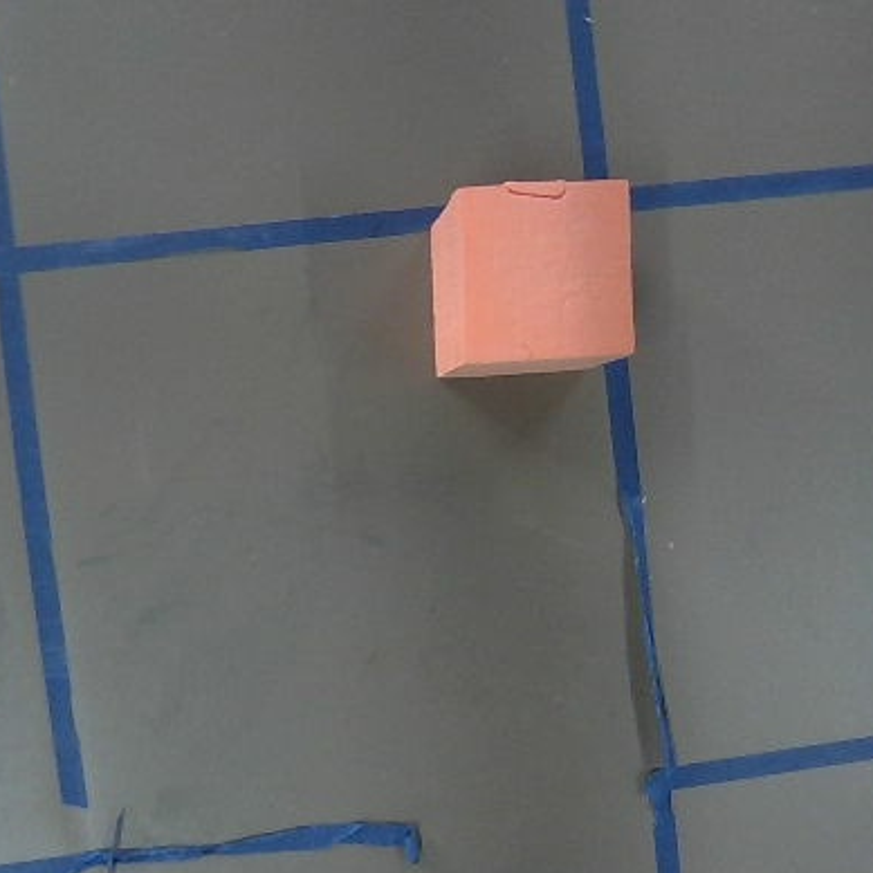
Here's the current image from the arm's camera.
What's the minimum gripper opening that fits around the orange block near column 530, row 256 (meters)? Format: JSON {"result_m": 0.072}
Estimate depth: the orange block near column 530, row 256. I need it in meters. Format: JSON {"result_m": 0.358}
